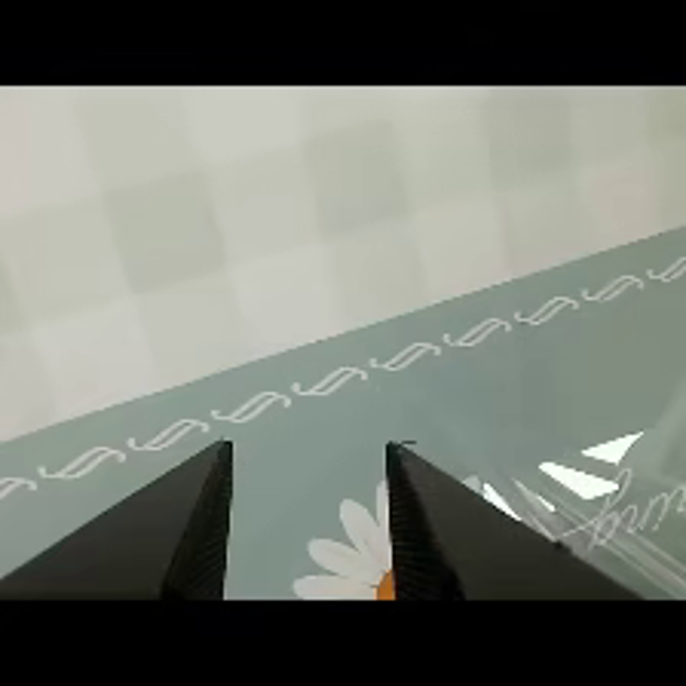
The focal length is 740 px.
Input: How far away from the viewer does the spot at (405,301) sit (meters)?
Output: 0.315 m
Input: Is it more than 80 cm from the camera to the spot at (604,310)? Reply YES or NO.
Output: NO
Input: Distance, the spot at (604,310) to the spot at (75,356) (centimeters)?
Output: 23.6 cm
